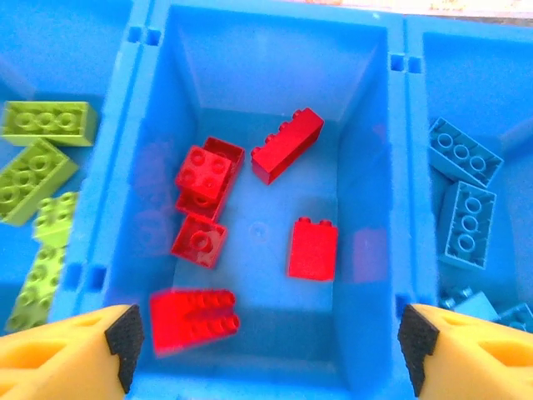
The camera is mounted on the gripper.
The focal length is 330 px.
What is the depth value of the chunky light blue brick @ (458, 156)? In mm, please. The camera is 276mm from the chunky light blue brick @ (458, 156).
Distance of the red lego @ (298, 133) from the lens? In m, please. Depth: 0.256m.
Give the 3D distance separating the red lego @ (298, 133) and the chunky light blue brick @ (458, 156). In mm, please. ~141mm
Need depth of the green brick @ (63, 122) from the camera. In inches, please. Its depth is about 10.3in.
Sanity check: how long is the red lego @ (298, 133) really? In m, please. close to 0.068m
